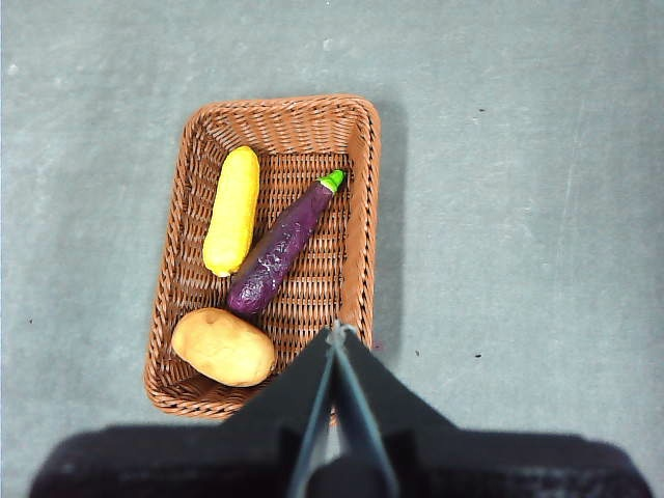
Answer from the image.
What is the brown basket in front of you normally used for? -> It is normally used for holding or carrying things.
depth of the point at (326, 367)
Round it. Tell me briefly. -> I'd estimate 10cm.
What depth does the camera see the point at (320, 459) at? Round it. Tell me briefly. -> I'd say 10cm.
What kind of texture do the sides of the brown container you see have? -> They have a woven, wicker-like texture.
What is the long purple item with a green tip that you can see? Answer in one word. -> Eggplant
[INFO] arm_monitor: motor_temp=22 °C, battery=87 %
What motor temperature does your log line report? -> The log line reports a motor temperature of 22 °C.
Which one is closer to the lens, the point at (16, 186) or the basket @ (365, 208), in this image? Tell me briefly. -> The basket @ (365, 208) sits closer.
